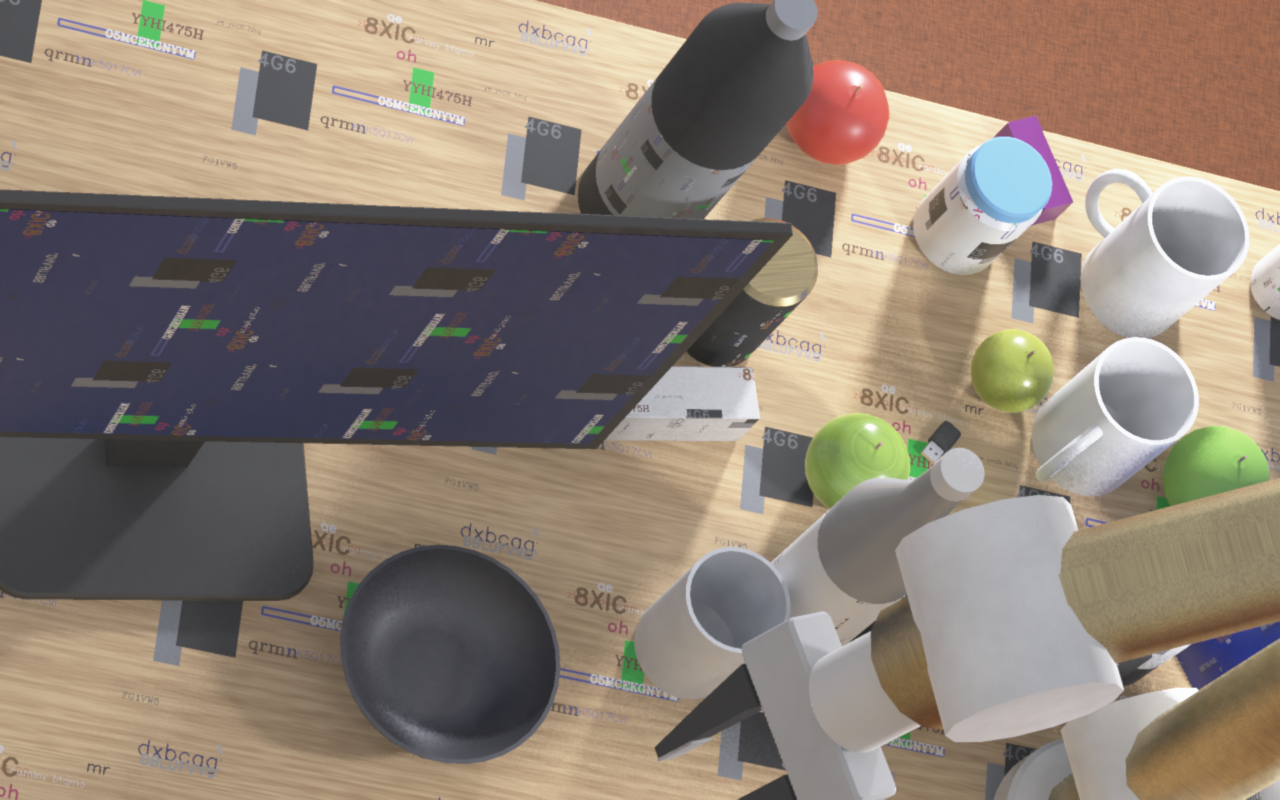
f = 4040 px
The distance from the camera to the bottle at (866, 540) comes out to 2.62 m.
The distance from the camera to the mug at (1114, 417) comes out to 2.96 m.
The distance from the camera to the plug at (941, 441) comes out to 2.90 m.
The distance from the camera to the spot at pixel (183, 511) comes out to 2.68 m.
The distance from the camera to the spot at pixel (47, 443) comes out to 2.66 m.
